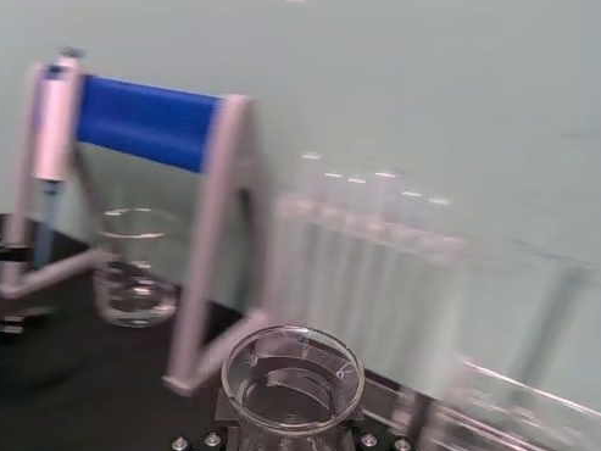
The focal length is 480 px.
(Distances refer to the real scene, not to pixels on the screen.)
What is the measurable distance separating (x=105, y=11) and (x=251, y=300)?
0.395 meters

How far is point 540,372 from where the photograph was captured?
42.6 cm

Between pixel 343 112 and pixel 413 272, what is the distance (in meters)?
0.164

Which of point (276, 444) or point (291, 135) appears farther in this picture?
point (291, 135)

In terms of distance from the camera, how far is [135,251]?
0.501m

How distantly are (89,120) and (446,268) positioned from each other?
385 mm

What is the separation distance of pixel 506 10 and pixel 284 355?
12.98 inches

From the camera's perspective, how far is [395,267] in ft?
1.538

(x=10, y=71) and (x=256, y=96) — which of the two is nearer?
(x=256, y=96)

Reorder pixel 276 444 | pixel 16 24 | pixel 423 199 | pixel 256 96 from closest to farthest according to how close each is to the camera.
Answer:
pixel 276 444 < pixel 423 199 < pixel 256 96 < pixel 16 24

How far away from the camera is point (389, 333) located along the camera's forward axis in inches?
19.45

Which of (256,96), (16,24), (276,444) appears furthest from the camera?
(16,24)

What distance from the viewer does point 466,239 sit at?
0.431 metres

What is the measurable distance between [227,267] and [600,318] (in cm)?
38.3

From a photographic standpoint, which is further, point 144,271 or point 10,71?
point 10,71

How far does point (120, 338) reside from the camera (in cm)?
51.0

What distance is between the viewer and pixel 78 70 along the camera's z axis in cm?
48.5

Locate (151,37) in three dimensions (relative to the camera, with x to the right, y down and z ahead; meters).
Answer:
(-0.172, -0.217, 0.552)

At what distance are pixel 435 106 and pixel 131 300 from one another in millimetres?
370

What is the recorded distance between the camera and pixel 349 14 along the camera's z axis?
43.1 cm

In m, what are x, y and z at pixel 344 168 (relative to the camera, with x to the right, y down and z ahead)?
(0.042, -0.054, 0.473)

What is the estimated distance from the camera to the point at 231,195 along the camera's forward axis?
424 mm

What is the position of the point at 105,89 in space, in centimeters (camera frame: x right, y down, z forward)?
(-19.7, -13.7, 47.7)
